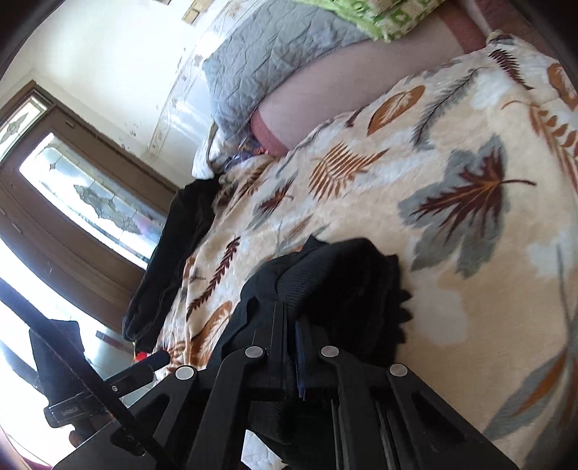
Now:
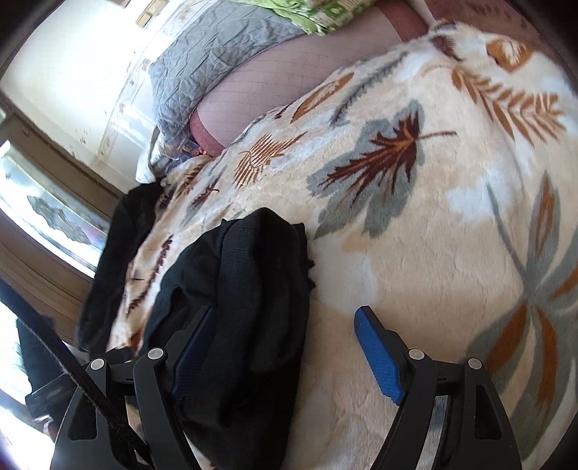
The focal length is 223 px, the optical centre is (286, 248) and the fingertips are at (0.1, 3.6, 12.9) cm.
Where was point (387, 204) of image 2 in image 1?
[478, 248]
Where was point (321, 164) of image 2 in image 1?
[411, 190]
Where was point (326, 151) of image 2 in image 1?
[415, 177]
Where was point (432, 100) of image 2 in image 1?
[514, 140]
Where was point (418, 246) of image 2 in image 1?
[501, 292]
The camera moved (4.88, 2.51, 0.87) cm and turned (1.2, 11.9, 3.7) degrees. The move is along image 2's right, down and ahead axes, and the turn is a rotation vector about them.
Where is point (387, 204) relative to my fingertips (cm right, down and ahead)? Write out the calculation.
Same point in image 1: (478, 248)
Lens distortion: large, but it mostly cancels out here
With the camera's turn undone = (478, 248) rotated by (-1.2, -11.9, -3.7) degrees = (409, 243)
Parallax in y = 243 − 204 = 39 px
Pixels from centre = 243 − 248 = -5 px
Depth = (focal length × move down − pixels from centre × move ahead) ÷ parallax = (223 × 2.51 − (-5) × 0.87) ÷ 39 = (559.73 − (-4.35)) ÷ 39 = 564.08 ÷ 39 = 14.5 cm
Right of the camera ≈ 7.2 cm
Down from the camera ≈ -3.1 cm
Offset = (right, down, depth) − fingertips = (7.2, -3.1, 14.5) − (0.1, 3.6, 12.9) = (7.1, -6.7, 1.6) cm
Is that point where the fingertips would close? no
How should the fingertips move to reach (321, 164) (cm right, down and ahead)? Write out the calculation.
Same point in image 1: (411, 190)
Lens distortion: too large to triangulate
Estimated depth ≈ 22.7 cm
Right of the camera ≈ 3.8 cm
Down from the camera ≈ -9.1 cm
Offset = (right, down, depth) − fingertips = (3.8, -9.1, 22.7) − (0.1, 3.6, 12.9) = (3.7, -12.7, 9.8) cm
Is that point where the fingertips would close? no
